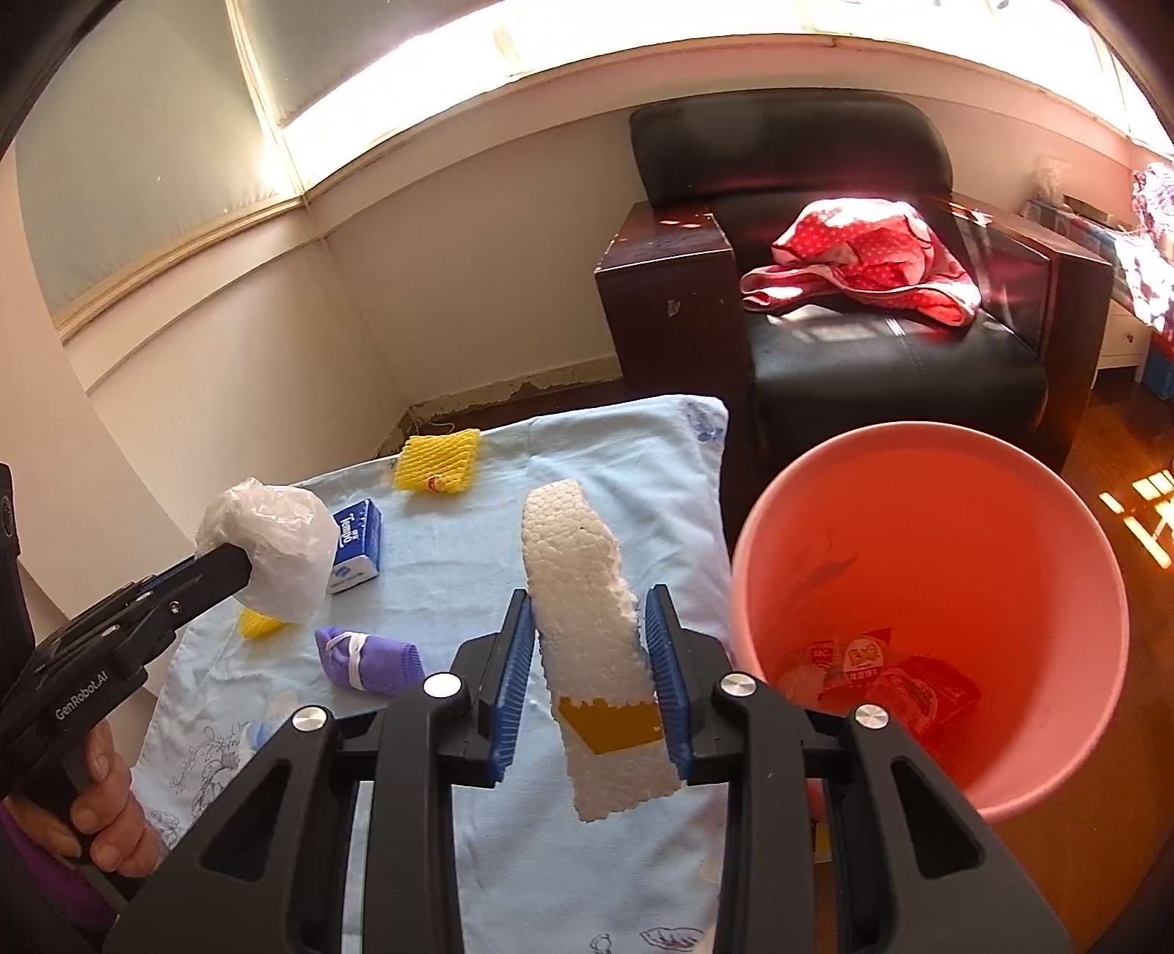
Width of the white foam strip at (587, 609) greater than 1.2 centimeters?
yes
In this picture, how far from the camera is the white foam strip at (587, 609)? (in centimeters)
11.0 centimeters
